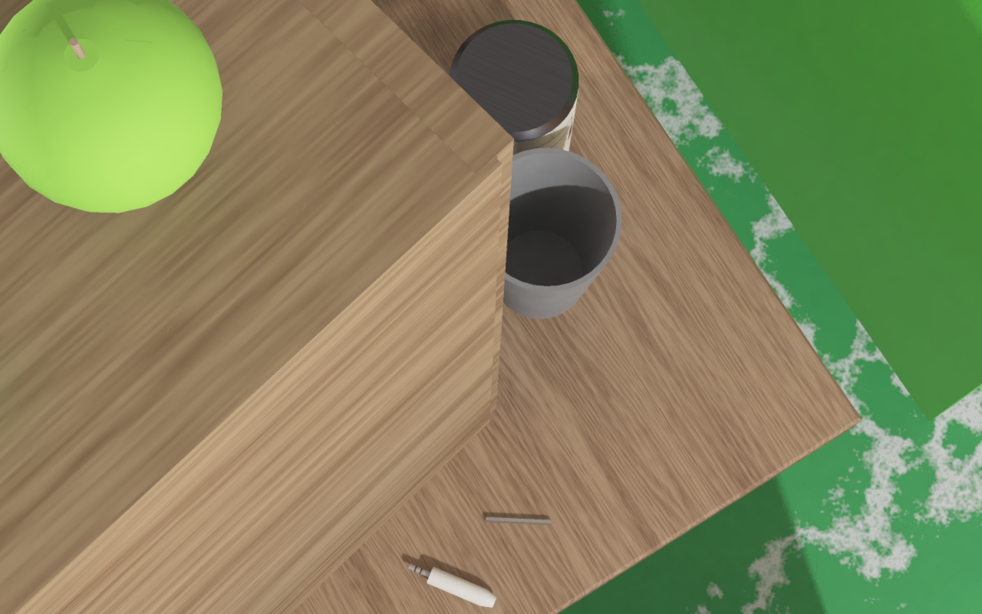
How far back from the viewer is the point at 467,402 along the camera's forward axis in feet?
3.004

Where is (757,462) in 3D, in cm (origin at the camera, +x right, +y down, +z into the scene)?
(16.0, 9.3, 103.5)

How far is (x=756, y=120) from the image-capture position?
1.727 meters

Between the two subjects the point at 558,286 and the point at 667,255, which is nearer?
the point at 558,286

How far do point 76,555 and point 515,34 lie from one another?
0.517 metres

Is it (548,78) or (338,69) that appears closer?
(338,69)

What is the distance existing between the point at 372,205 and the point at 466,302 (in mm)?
142

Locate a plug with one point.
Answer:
(456, 586)

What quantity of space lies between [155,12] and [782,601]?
129.4 centimetres

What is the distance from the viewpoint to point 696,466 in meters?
1.034

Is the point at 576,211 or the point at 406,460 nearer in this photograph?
the point at 406,460

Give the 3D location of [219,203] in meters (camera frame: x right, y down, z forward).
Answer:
(-0.091, -0.034, 0.576)

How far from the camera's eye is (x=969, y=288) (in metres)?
1.478

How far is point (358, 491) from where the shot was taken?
0.865 metres

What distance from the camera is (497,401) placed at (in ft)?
3.420

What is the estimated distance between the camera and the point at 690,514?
3.368 ft

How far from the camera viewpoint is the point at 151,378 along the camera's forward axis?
1.840 feet

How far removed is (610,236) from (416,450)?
0.169 metres
